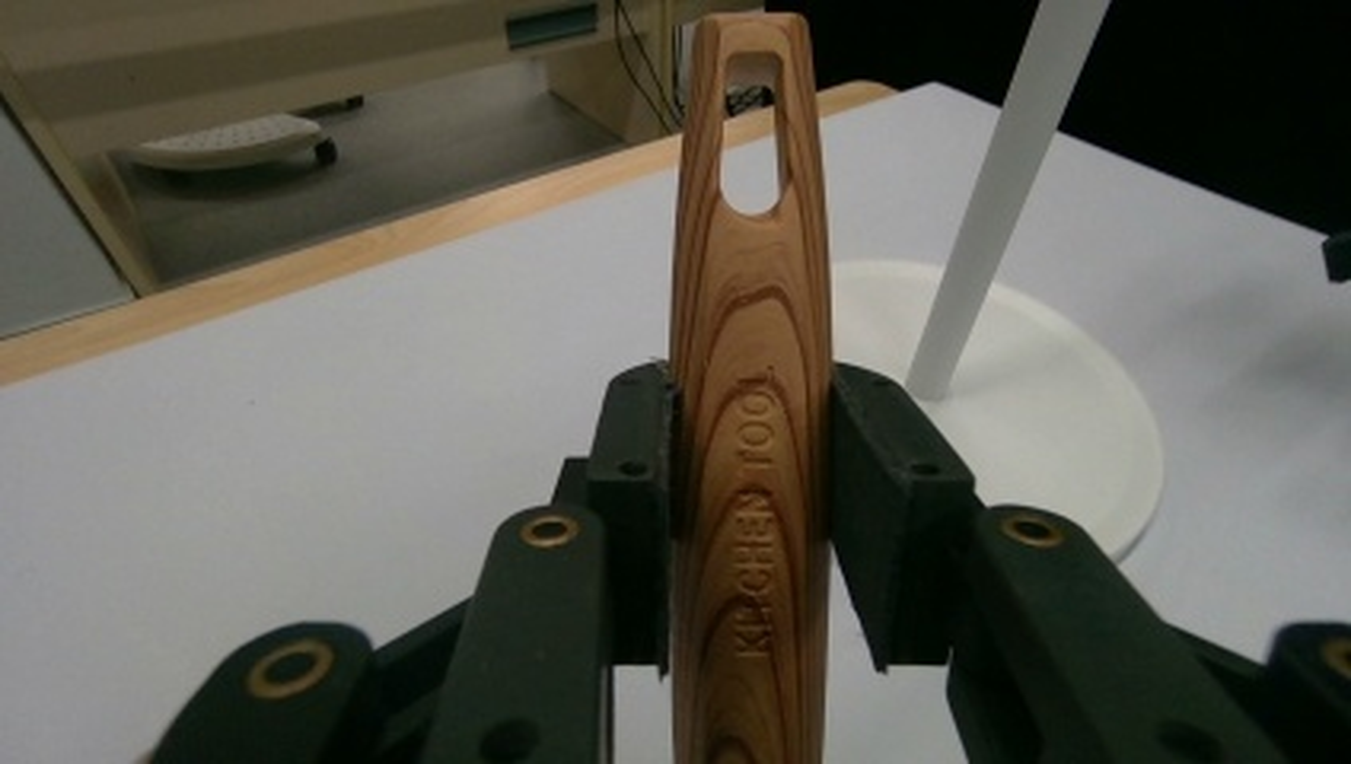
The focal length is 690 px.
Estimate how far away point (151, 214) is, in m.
1.524
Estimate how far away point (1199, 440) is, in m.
0.313
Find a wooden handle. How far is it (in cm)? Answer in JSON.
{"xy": [753, 268], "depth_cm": 9.2}
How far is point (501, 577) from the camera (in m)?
0.064
